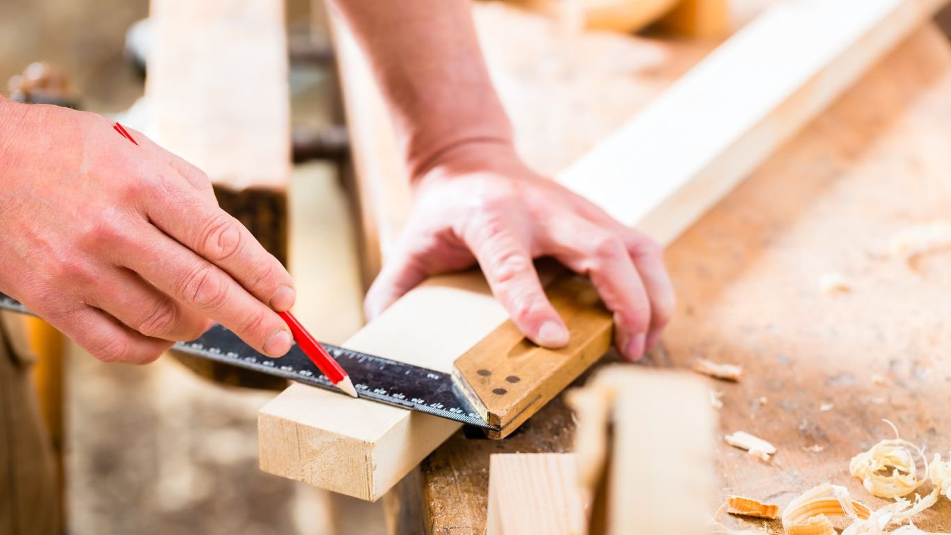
| straight-line distance the point at 792,453 to the wood shaving near 889,467 | 5 cm |
| the wood shaving near 889,467 distance from viewpoint | 62 cm |
| lens-to-red pencil near 301,334 distance | 59 cm |
| the point at 792,453 z-depth | 63 cm |
| straight-line distance the point at 179,318 to the red pencil near 301,334 | 6 cm |
